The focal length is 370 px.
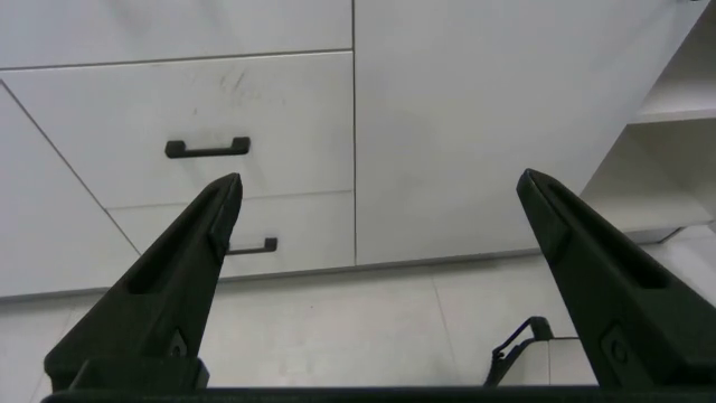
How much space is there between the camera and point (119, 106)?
0.421m

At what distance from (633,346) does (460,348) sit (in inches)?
27.02

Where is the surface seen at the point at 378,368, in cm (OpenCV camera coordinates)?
(4.5, 29.9, 68.0)

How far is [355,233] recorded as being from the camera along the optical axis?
630 mm

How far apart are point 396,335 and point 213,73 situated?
22.12 inches

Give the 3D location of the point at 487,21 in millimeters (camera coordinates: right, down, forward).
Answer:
(141, -198, 384)

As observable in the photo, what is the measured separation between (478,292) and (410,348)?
7.64 inches

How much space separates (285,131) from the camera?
0.463 m

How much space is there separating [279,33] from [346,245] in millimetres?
377

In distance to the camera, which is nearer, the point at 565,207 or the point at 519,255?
the point at 565,207

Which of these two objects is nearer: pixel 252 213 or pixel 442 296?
pixel 252 213

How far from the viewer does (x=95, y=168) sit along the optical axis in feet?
1.587

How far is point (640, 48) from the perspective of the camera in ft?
1.397

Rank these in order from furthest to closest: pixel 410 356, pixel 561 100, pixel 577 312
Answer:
pixel 410 356 > pixel 561 100 > pixel 577 312

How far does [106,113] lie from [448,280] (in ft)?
2.199

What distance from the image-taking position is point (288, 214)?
57.7cm

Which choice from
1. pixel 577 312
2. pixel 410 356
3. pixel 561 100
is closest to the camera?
pixel 577 312

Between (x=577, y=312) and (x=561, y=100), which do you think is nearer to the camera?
(x=577, y=312)

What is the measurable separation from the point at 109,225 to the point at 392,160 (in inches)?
17.65

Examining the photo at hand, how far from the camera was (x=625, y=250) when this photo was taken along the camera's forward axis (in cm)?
9.1

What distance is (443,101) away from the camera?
17.76 inches

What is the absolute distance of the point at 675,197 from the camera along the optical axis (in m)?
0.778

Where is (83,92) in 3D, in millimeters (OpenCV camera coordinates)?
(-303, -130, 406)
